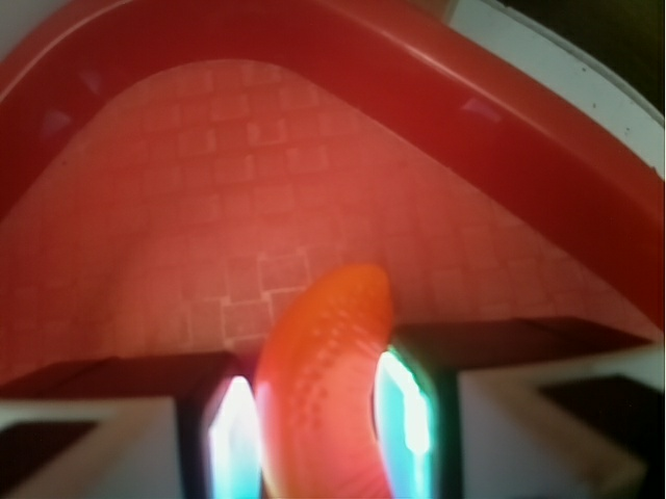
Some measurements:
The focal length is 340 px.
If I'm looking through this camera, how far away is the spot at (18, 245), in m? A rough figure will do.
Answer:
About 0.08 m.
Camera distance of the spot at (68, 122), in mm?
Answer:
About 79 mm.
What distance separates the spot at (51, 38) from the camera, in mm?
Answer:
About 70 mm.
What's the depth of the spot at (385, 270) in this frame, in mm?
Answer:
About 73 mm.
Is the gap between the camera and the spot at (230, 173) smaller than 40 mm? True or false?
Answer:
False.
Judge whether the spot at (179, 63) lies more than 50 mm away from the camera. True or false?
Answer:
True.
